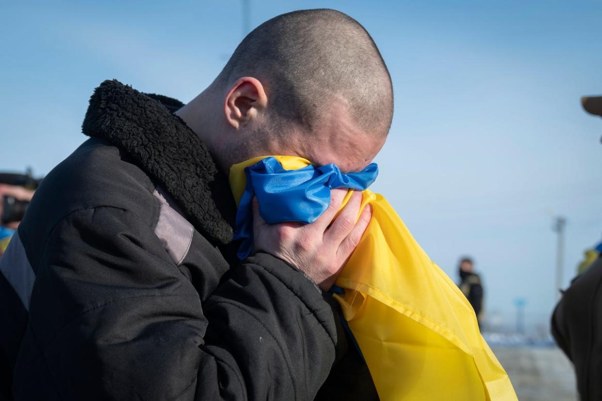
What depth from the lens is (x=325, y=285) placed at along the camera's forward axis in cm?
177

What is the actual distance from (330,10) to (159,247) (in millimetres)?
1061

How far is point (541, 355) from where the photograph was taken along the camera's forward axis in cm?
1448

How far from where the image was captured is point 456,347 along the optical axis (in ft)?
5.72

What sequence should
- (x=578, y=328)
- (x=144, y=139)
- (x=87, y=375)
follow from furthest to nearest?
(x=578, y=328) → (x=144, y=139) → (x=87, y=375)

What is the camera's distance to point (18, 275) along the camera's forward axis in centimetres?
154

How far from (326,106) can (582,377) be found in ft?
3.83

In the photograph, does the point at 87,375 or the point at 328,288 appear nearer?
the point at 87,375

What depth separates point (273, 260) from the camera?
1648 millimetres

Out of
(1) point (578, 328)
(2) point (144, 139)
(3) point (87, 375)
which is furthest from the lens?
(1) point (578, 328)

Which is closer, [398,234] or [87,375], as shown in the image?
[87,375]

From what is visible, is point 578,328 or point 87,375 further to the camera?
point 578,328

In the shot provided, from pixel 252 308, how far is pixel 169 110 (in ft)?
2.26

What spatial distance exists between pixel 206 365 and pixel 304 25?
3.75 ft

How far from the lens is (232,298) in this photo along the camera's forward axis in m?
1.57

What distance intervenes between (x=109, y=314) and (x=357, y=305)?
2.44 feet

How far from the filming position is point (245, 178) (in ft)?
5.86

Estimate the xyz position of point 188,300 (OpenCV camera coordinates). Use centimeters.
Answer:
(-27, 24, 147)

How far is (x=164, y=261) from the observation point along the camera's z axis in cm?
148

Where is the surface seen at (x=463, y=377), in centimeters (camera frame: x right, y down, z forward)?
(46, 50, 172)

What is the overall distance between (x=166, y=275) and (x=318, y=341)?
445 mm

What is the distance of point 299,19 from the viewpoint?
6.64 ft

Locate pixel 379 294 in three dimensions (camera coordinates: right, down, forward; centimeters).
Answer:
(22, 27, 173)
